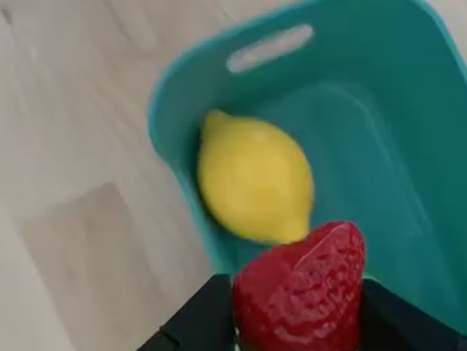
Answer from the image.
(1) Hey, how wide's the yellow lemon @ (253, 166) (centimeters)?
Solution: ~4.3 centimeters
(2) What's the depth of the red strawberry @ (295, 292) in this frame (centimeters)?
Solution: ~9.2 centimeters
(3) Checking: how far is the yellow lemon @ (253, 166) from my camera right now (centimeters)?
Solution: ~15.7 centimeters
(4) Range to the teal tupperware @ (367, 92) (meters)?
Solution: ~0.191 meters
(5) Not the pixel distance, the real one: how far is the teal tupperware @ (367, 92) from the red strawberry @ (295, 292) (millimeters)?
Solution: ~128 millimeters
